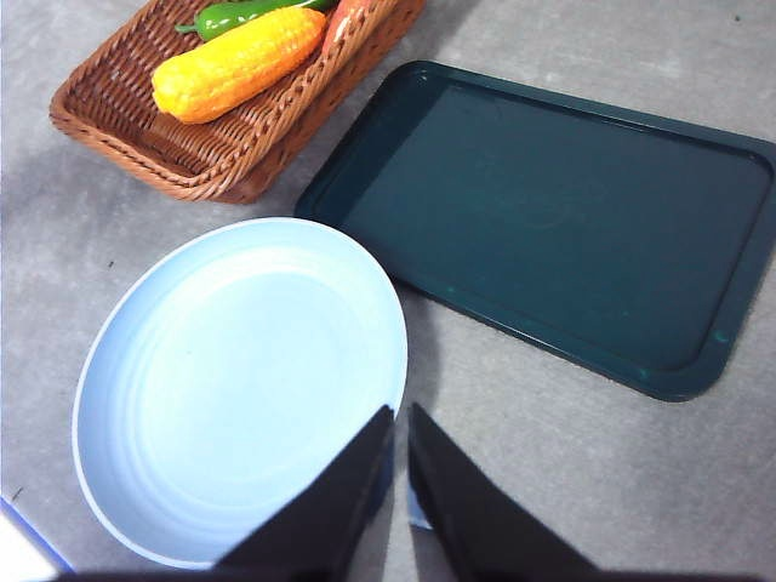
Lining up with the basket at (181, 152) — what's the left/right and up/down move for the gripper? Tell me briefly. 6.3 in left and 0.8 in up, then it's aligned.
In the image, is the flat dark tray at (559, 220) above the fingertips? Yes.
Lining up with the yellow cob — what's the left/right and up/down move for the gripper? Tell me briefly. 4.4 in left and 3.2 in up, then it's aligned.
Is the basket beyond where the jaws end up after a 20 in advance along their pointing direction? no
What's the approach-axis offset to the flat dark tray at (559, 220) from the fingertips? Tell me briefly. Roughly 8.1 in.
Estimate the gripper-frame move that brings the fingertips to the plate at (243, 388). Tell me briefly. It's 3.6 in left, 3.9 in down and 6.9 in forward.
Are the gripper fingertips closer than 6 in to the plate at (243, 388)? no
